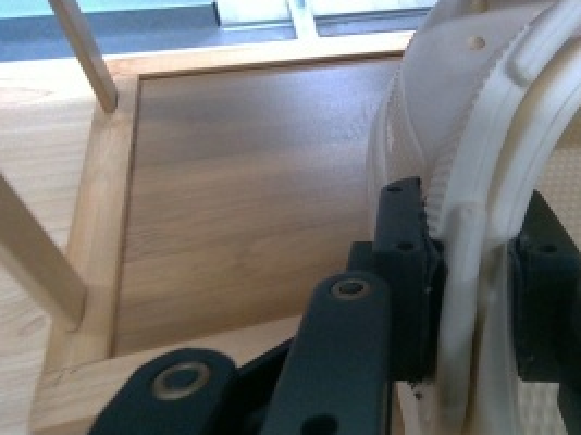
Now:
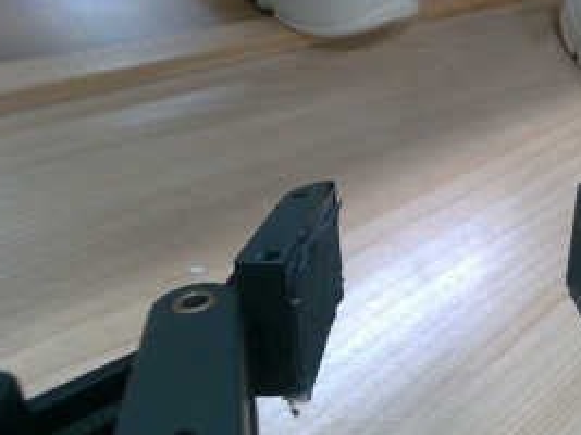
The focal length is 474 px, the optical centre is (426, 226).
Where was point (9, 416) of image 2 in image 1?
on the gripper
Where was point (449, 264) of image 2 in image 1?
out of view
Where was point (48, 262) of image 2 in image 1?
out of view
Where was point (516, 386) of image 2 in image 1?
out of view
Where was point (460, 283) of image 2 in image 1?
out of view
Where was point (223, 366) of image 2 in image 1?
on the gripper
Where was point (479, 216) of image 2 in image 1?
out of view
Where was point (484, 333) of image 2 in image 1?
out of view
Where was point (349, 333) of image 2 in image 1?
out of view
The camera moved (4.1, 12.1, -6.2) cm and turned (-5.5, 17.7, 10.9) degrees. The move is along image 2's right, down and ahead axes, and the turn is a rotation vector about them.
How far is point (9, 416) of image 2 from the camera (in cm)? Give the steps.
Match in image 1: it moves with the camera, so can't triangulate
Estimated depth ~ 5.7 cm
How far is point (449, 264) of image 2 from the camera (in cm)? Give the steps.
Match in image 1: out of view, so can't triangulate
Estimated depth ~ 19.6 cm
